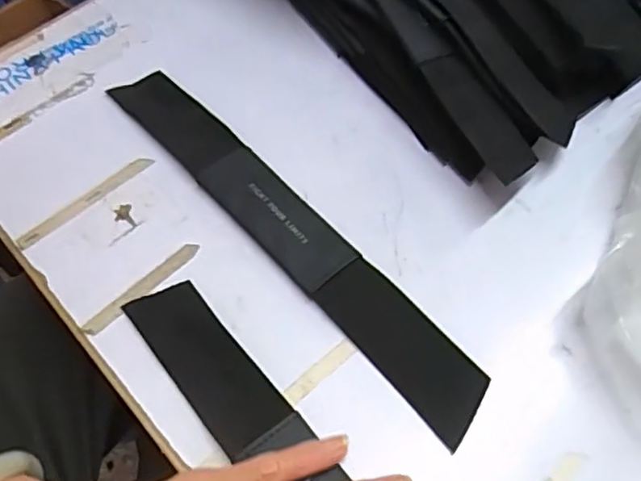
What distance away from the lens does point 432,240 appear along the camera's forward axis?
361mm

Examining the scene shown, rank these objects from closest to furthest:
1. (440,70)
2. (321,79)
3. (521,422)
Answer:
(521,422)
(440,70)
(321,79)

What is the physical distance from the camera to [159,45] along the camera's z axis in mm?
446

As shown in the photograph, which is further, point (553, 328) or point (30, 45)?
point (30, 45)

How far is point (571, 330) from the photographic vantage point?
13.03 inches

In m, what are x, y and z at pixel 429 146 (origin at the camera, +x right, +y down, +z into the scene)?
(0.069, -0.060, 0.397)

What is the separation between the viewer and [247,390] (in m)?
0.318

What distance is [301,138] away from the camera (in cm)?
40.2

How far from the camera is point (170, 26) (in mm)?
455

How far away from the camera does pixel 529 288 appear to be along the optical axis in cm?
34.3

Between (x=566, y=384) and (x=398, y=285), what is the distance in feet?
0.325

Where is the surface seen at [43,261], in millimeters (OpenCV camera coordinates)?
(-160, 12, 364)

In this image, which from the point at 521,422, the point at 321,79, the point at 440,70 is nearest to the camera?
the point at 521,422

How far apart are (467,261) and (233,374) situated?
143mm

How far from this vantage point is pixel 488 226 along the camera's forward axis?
1.199 feet

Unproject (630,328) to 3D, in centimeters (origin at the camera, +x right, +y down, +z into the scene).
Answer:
(15.6, 4.4, 31.7)

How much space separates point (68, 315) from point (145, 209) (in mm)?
77

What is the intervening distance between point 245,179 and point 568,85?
204 mm

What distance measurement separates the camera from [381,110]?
1.345ft

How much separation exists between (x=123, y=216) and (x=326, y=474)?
0.194m

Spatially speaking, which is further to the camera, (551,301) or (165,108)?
(165,108)

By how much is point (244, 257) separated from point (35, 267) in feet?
0.397

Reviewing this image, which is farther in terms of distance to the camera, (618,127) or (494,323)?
(618,127)
